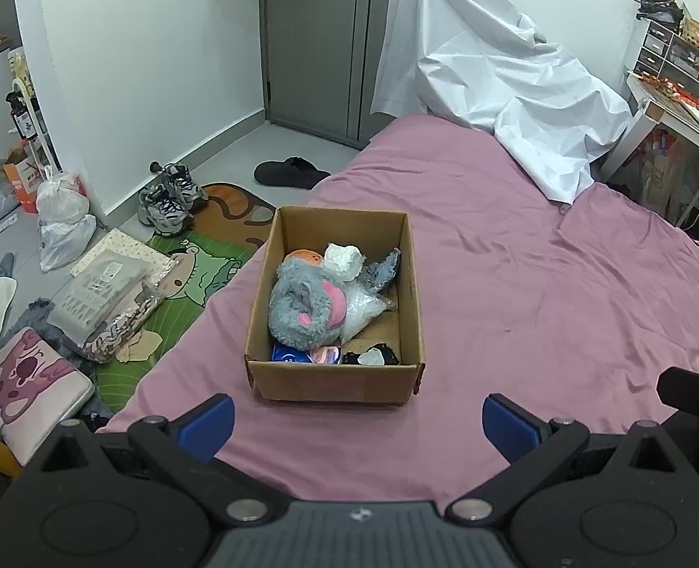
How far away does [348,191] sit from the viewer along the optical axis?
597 millimetres

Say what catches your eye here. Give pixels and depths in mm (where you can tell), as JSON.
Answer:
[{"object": "clear plastic bag", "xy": [364, 310]}, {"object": "mauve-pink bedsheet", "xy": [519, 281], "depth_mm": 487}, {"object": "open brown cardboard box", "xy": [333, 379], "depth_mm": 327}]

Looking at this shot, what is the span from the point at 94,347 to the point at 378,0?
4.539ft

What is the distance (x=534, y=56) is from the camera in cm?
81.7

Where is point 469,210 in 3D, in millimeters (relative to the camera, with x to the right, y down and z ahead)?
(189, -118, 582)

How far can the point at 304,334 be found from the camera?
368 millimetres

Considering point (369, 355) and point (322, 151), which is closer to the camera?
point (369, 355)

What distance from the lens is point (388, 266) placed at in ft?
1.444

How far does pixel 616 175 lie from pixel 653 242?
0.597m

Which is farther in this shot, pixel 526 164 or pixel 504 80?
pixel 504 80

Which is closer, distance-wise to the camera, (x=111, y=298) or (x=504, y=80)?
(x=504, y=80)

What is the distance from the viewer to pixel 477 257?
0.512 meters

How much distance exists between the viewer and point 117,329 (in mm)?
871

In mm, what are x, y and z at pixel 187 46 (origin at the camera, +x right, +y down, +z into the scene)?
(-590, -869, 1116)

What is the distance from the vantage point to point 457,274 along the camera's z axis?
1.614ft

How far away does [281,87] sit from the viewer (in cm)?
154.6

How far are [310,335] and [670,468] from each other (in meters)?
0.327

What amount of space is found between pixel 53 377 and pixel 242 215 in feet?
2.564
